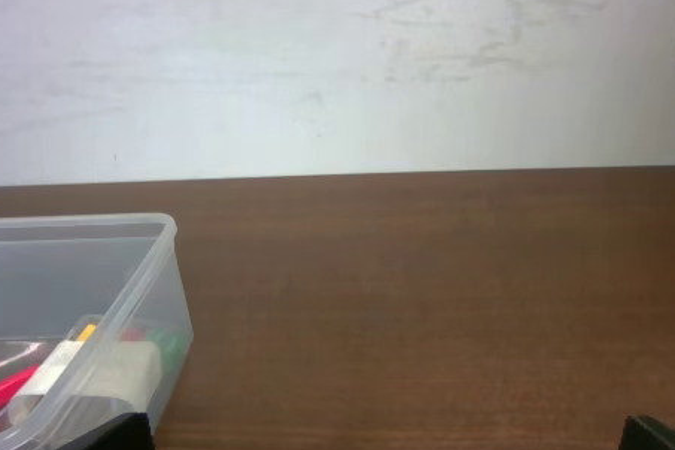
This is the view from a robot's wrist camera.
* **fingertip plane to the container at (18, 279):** 237 mm
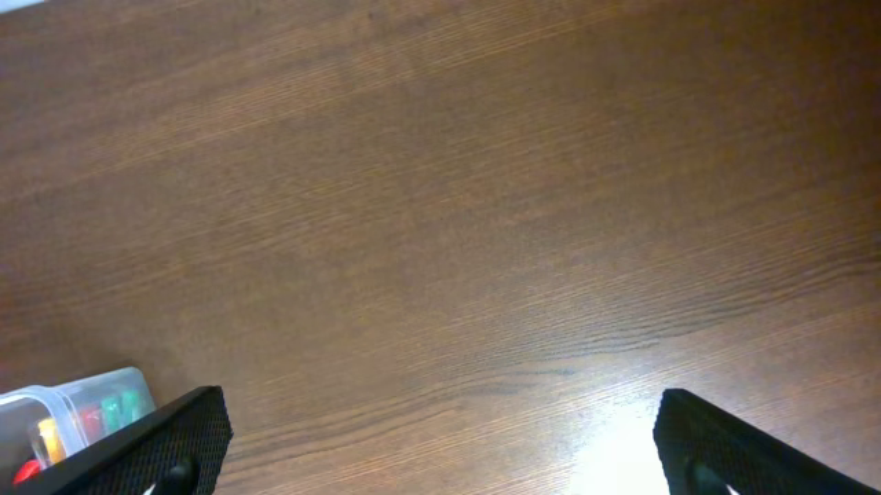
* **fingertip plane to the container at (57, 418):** 125 mm
